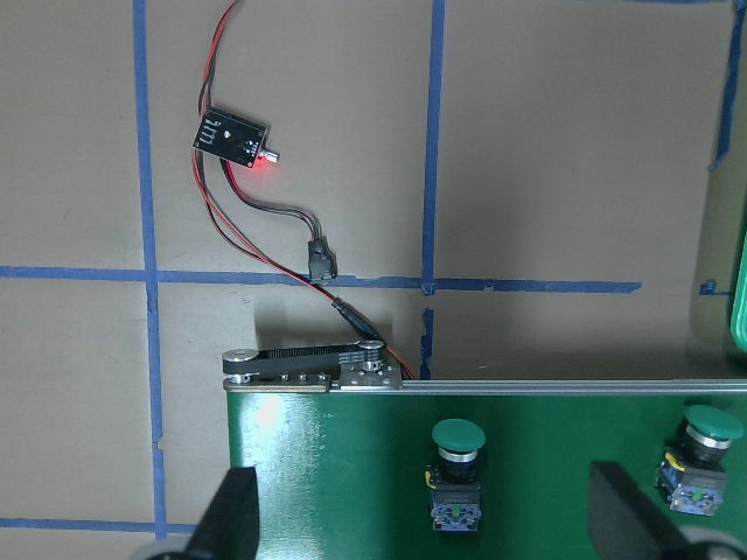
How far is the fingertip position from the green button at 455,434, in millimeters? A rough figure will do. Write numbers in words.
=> two hundred fifty-six millimetres
